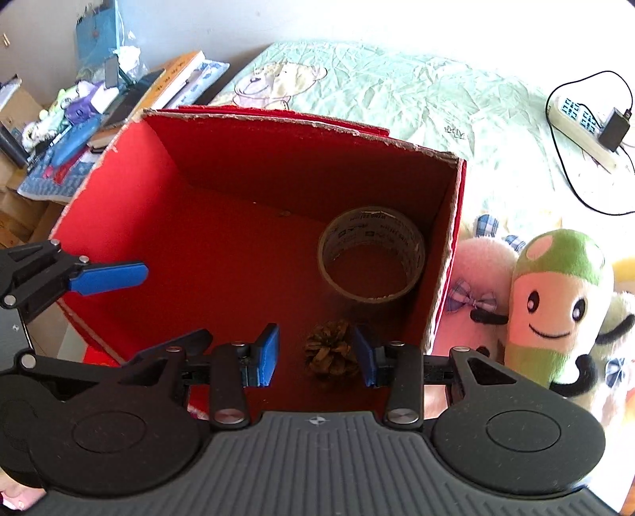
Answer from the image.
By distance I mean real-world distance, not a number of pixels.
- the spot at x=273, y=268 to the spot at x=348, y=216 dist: 3.5 in
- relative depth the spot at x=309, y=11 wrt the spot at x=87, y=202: 9.0 in
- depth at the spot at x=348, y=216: 9.2 in
